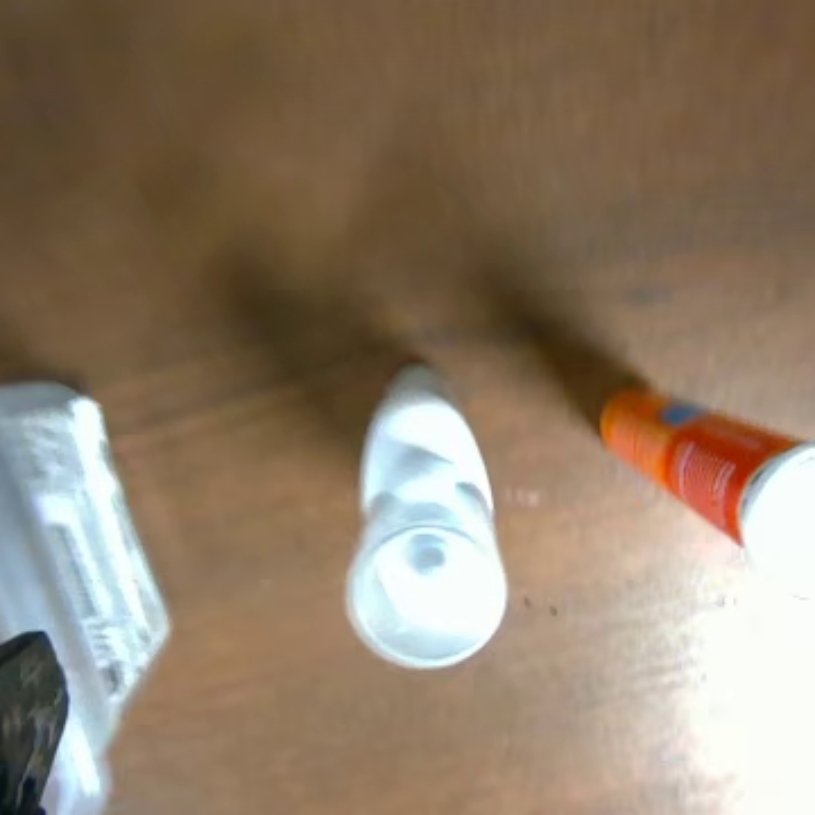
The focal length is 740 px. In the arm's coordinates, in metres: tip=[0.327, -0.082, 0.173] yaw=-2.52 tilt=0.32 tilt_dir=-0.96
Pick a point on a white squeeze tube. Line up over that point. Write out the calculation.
White squeeze tube: pixel (426, 573)
Where the gripper would land: (411, 537)
Offset right in the picture ≈ 0.003 m
Offset up in the picture ≈ -0.007 m
Picture right, in the arm's axes = (cos(yaw), sin(yaw)) = (cos(-2.52), sin(-2.52)) = (-0.813, -0.582)
Picture up, in the arm's axes = (-sin(yaw), cos(yaw)) = (0.582, -0.813)
Move = offset right × picture right + offset up × picture up = 0.003 × (-0.813, -0.582) + (-0.007) × (0.582, -0.813) = (-0.007, 0.004) m
Goal = tip + move = (0.327, -0.082) + (-0.007, 0.004) = (0.320, -0.078) m
Length of the move = √((-0.007)² + 0.004²) = 0.008 m
Lined up before the move (within 0.02 m)? 0.008 < 0.02, so yes
